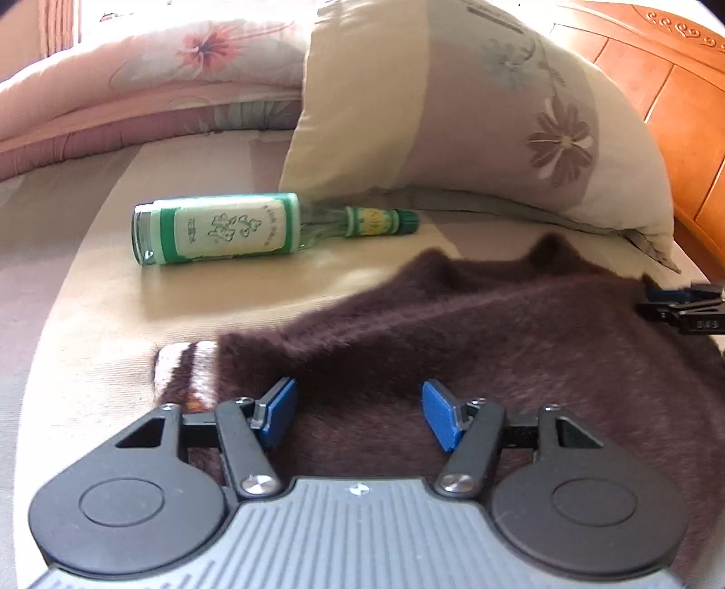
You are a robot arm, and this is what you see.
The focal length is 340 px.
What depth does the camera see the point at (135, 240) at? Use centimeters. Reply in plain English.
Somewhere near 20.6 cm.
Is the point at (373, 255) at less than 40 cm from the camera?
yes
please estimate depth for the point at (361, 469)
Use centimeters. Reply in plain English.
The depth is 13.0 cm.
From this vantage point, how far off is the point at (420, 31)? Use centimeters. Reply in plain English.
Somewhere near 24.0 cm.
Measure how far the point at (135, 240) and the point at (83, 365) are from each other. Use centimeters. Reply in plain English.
~10.0 cm
